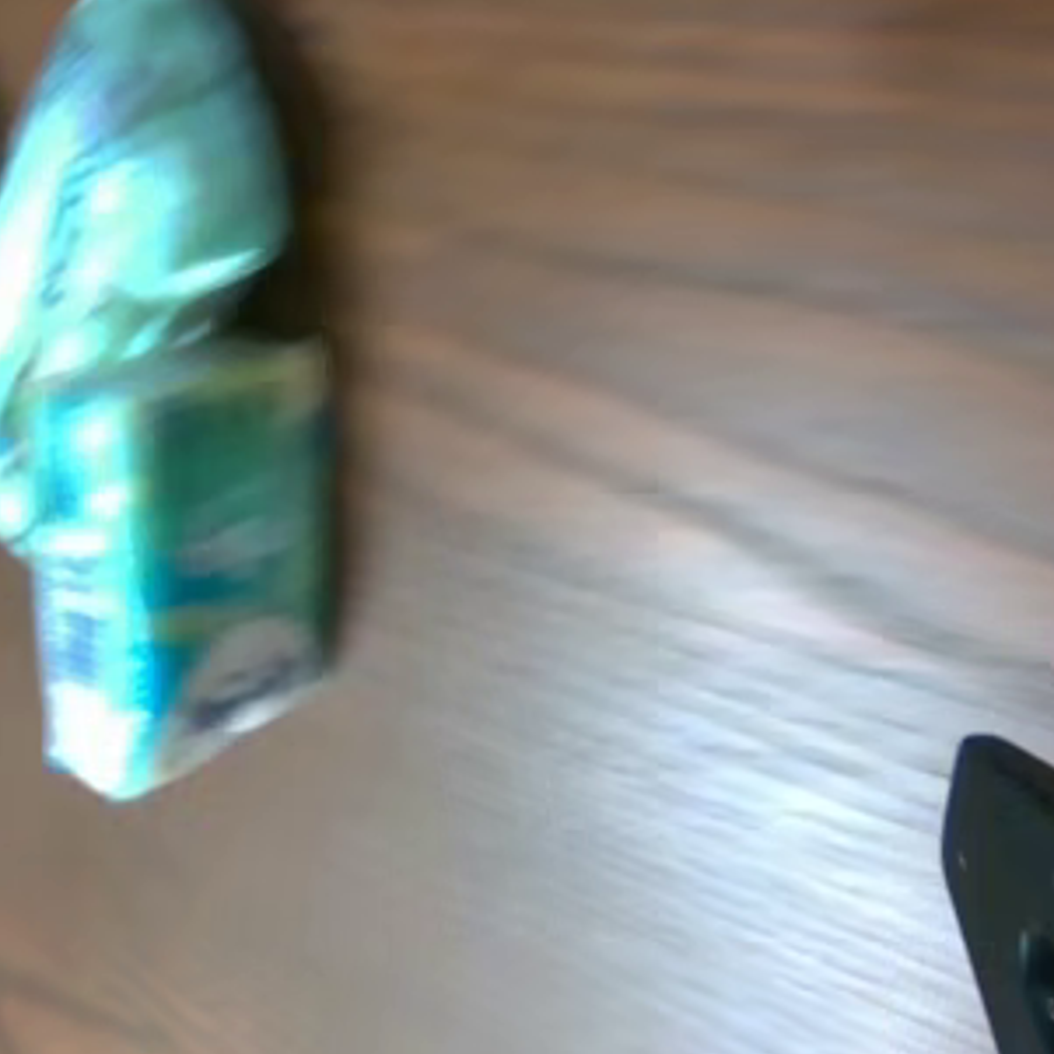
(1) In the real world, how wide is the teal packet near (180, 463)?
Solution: 5.5 centimetres.
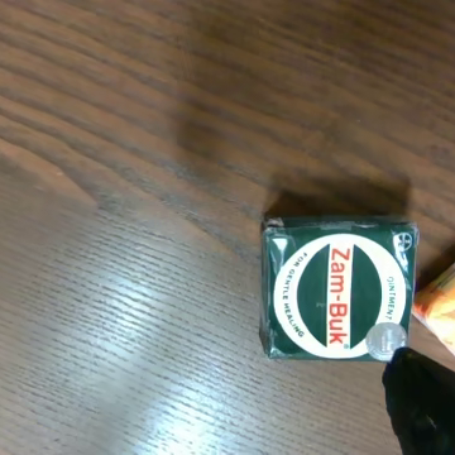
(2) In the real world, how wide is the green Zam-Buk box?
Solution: 6.2 centimetres.
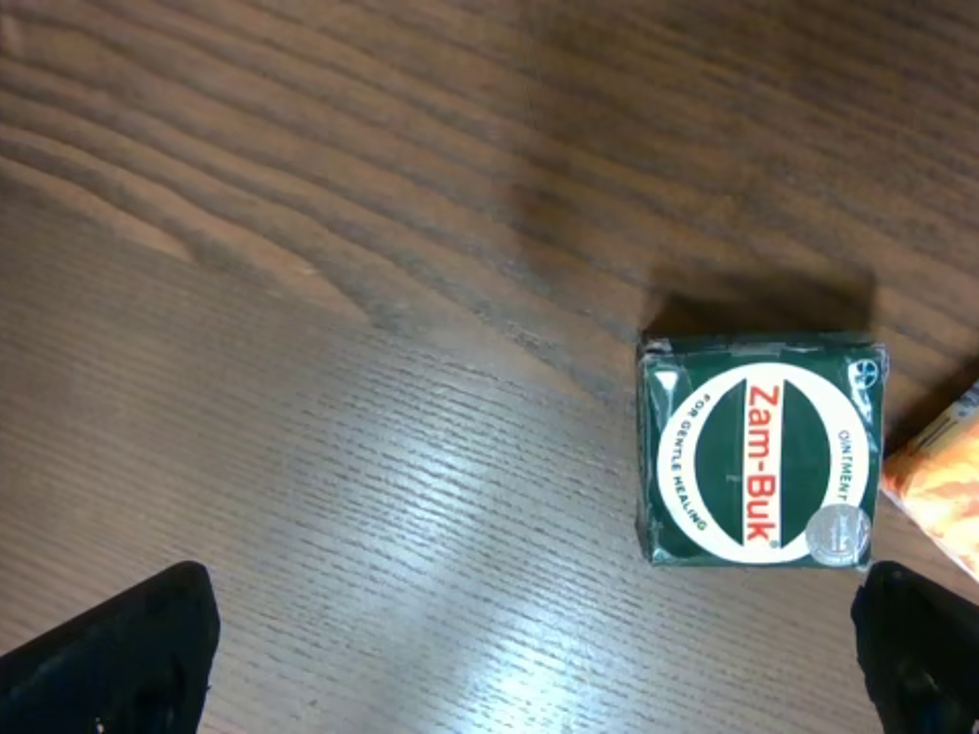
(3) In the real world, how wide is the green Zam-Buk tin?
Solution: 6.2 centimetres.
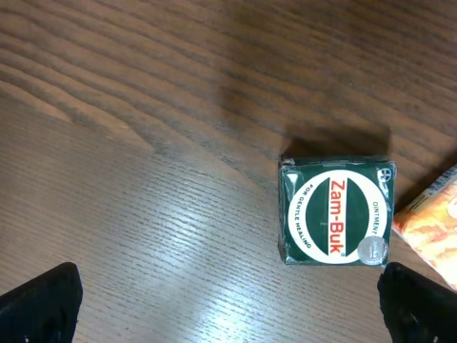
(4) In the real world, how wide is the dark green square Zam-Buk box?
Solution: 6.2 centimetres.
